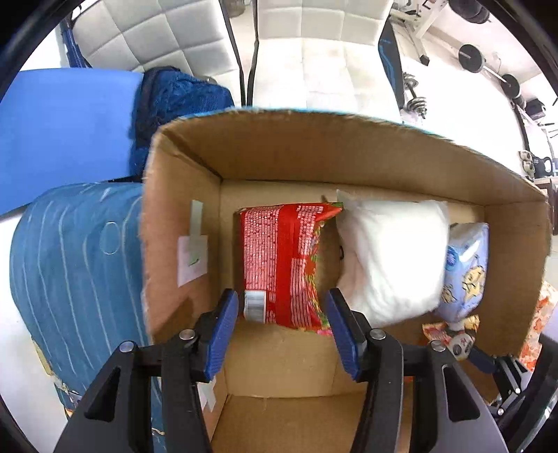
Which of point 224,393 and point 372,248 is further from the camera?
point 224,393

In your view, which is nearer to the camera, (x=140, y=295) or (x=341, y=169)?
(x=341, y=169)

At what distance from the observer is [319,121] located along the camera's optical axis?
77 mm

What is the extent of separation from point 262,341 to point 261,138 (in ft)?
0.534

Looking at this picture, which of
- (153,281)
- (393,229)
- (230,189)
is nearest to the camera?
(153,281)

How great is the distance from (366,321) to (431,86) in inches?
71.84

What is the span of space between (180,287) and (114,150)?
410mm

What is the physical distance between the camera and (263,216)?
142mm

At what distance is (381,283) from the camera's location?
0.428ft

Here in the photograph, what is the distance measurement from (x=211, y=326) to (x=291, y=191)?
11.9cm

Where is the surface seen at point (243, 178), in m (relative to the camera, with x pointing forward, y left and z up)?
(0.163, 0.030, 0.044)

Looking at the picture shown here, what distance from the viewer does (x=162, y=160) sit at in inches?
3.36

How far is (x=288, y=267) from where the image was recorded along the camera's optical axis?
0.455ft

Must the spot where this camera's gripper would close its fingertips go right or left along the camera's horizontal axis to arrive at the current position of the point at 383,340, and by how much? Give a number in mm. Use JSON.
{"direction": "right", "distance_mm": 38}

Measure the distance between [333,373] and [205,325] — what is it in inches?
6.52

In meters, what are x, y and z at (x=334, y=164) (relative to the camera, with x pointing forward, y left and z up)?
(0.128, -0.032, 0.044)

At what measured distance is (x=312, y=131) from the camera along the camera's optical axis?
87 mm

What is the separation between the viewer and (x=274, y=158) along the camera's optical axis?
4.80 inches

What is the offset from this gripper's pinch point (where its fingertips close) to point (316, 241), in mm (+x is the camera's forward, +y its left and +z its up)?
(5, -21, 31)

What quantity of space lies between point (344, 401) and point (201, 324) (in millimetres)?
192

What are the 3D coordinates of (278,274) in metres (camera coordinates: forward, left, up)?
(0.142, 0.003, -0.026)

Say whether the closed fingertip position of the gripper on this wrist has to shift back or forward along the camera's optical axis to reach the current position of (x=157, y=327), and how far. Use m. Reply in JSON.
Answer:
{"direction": "back", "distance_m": 0.042}

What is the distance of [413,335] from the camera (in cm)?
17.8

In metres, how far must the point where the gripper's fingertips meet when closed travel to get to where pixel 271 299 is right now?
0.018

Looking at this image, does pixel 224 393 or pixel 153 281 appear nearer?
pixel 153 281

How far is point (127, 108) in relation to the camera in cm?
31.5

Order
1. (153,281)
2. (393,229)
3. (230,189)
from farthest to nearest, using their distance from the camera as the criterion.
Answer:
(230,189), (393,229), (153,281)
